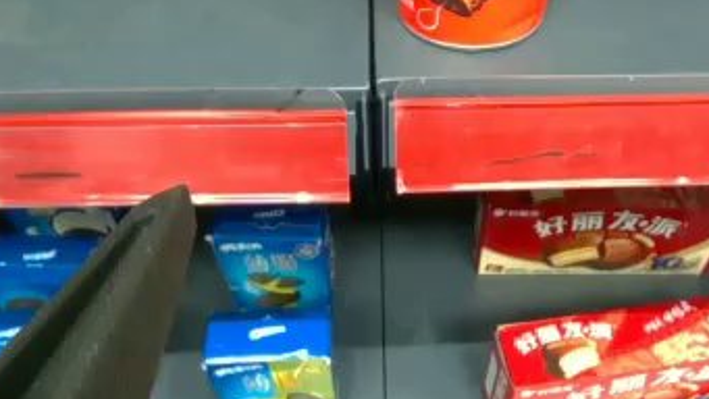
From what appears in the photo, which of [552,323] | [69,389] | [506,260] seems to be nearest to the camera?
[69,389]

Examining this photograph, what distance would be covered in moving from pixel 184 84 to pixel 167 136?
0.076ft

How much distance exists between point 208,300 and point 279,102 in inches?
17.01

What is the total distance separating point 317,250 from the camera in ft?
1.950

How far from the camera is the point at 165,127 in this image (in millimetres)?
291

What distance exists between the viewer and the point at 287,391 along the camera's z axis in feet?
1.806

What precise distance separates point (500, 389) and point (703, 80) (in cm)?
34.1

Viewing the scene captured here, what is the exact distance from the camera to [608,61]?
288 mm

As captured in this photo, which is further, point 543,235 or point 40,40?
point 543,235

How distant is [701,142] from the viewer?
0.283m

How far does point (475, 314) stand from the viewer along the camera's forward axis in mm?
665

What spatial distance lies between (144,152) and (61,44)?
6.7 centimetres

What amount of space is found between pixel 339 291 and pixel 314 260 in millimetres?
99

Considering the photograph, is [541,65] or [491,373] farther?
[491,373]

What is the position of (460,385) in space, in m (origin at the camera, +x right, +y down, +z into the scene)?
(0.099, 0.172, 0.621)

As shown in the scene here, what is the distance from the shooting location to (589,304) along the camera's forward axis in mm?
661

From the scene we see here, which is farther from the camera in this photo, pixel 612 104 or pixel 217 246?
pixel 217 246

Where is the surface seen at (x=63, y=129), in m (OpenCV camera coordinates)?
(-0.119, -0.028, 0.292)

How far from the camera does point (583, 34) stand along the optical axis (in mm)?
300

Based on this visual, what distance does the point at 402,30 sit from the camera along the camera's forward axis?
1.016 ft

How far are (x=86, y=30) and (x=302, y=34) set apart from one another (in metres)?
0.097

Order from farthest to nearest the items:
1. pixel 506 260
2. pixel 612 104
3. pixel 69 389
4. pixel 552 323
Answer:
pixel 506 260 > pixel 552 323 > pixel 612 104 > pixel 69 389

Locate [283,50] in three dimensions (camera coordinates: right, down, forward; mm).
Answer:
(-30, -65, 305)
